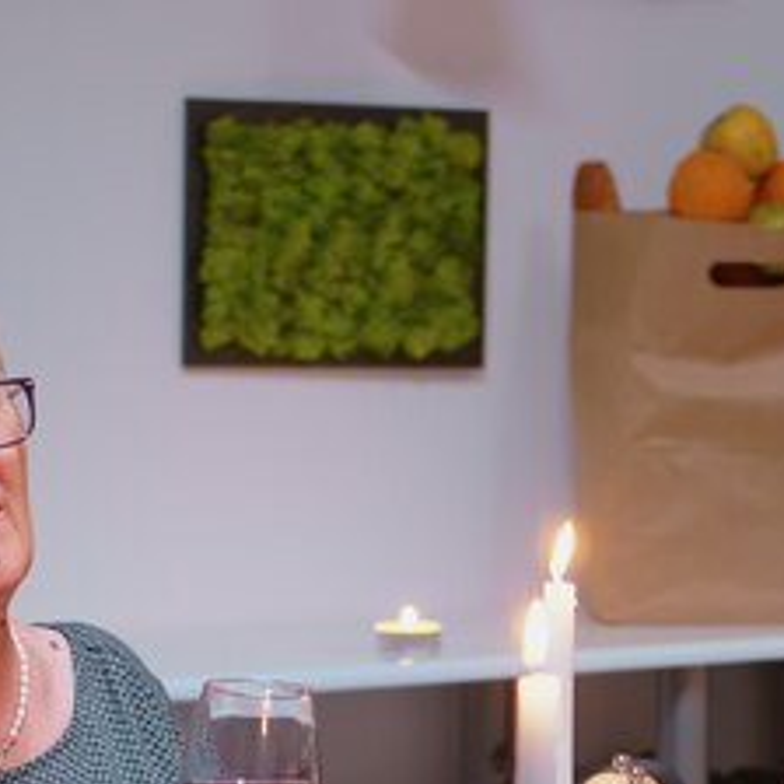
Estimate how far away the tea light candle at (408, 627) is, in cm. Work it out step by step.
Endpoints: (373, 630), (442, 630)
Actual size ≈ 7.7 cm
Apparent size = 442 − 373 = 69 px
Focal length ≈ 3260 px
Depth = focal length × actual size ÷ apparent size = 3260 × 7.7 ÷ 69 = 363.8 cm
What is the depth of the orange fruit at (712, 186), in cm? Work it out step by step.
Endpoints: (667, 186), (757, 186)
Actual size ≈ 10.9 cm
Apparent size = 757 − 667 = 90 px
Depth = focal length × actual size ÷ apparent size = 3260 × 10.9 ÷ 90 = 394.8 cm
